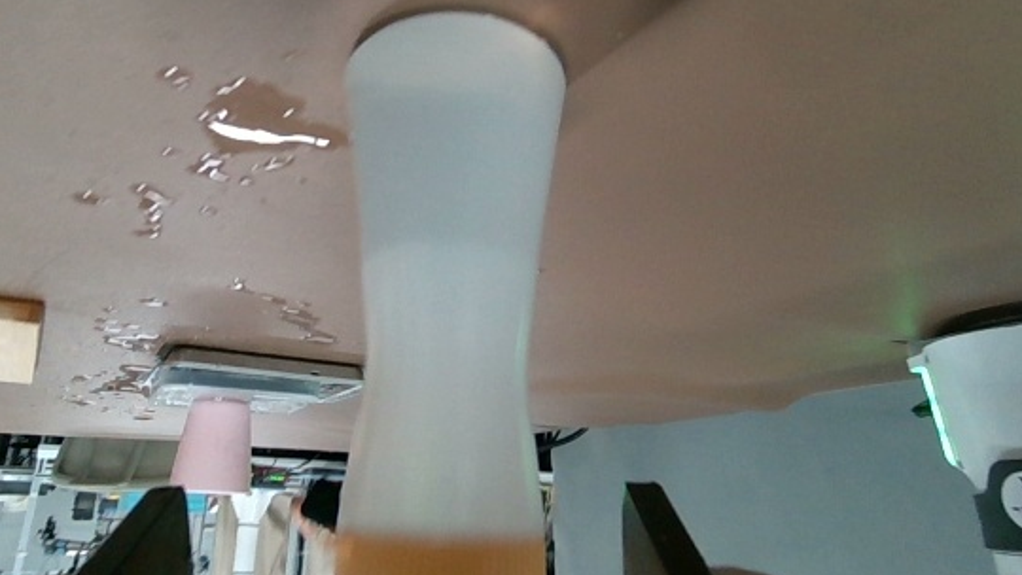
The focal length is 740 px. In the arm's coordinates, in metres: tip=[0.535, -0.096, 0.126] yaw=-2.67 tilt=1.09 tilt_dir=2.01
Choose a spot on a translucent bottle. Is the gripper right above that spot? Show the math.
Translucent bottle: at (455, 91)
Where the gripper would land: (434, 64)
Offset right in the image ≈ 0.006 m
Offset up in the image ≈ -0.010 m
Image right, in the arm's axes = (cos(yaw), sin(yaw)) = (cos(-2.67), sin(-2.67)) = (-0.891, -0.454)
Image up, in the arm's axes = (-sin(yaw), cos(yaw)) = (0.454, -0.891)
Move = offset right × image right + offset up × image up = 0.006 × (-0.891, -0.454) + (-0.010) × (0.454, -0.891) = (-0.010, 0.006) m
Goal = tip + move = (0.535, -0.096) + (-0.010, 0.006) = (0.525, -0.090) m
Distance to move = √((-0.010)² + 0.006²) = 0.012 m
Lined up (within 0.02 m)? 0.012 < 0.02, so yes
